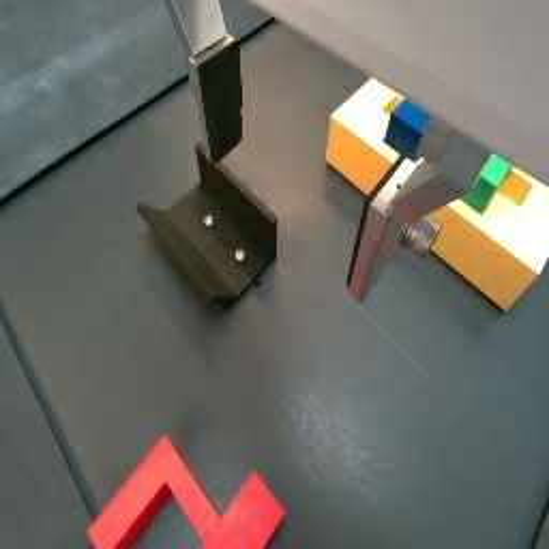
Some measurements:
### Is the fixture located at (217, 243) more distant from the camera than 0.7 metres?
no

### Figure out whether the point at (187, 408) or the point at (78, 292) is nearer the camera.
point at (187, 408)

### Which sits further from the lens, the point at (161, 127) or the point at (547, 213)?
point at (161, 127)

